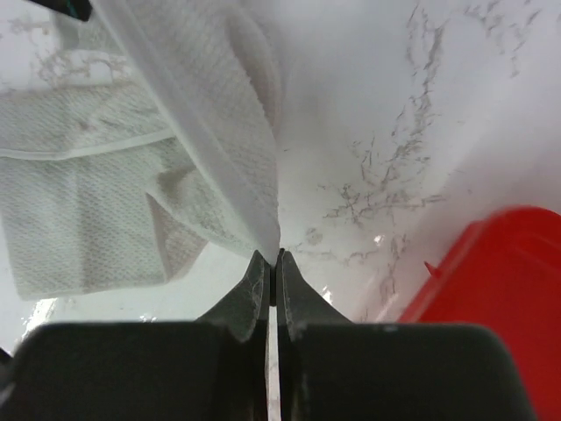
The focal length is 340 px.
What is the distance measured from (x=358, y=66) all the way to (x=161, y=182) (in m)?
0.17

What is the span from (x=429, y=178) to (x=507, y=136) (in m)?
0.05

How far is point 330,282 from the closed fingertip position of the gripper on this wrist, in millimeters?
123

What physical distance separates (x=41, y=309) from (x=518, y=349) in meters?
0.40

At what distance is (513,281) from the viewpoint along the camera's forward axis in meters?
0.23

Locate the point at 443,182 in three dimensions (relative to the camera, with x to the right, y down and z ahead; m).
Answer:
(0.112, -0.020, 0.233)

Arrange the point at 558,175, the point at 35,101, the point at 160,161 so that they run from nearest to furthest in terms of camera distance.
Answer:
the point at 558,175, the point at 160,161, the point at 35,101

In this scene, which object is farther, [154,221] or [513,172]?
[154,221]

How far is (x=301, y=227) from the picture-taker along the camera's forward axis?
259 millimetres

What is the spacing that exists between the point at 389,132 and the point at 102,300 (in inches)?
11.16

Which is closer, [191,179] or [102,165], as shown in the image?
[191,179]

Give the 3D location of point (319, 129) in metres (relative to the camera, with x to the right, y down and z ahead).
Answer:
(0.029, -0.059, 0.247)

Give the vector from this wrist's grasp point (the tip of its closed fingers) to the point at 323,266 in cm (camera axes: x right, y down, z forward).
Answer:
(3.5, 2.1, 11.0)

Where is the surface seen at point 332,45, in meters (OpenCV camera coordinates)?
(0.037, -0.116, 0.237)

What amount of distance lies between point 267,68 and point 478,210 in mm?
172

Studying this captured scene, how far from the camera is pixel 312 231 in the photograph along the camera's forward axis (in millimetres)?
257

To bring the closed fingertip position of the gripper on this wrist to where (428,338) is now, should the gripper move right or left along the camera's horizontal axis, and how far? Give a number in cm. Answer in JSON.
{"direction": "right", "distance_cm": 1.6}

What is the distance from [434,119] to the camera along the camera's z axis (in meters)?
0.23

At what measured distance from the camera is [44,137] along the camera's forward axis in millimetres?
293

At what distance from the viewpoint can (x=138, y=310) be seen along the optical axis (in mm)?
302

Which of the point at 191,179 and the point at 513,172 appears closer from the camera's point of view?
the point at 513,172

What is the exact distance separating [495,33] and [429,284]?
0.17 metres

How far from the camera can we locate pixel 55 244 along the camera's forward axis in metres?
0.31

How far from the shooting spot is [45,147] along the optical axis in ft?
0.96

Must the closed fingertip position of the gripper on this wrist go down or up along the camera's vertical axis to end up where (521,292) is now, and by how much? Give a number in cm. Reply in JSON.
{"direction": "down", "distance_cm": 3.4}

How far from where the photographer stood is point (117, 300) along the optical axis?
306 millimetres

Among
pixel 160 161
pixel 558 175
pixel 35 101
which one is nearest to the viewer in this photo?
pixel 558 175
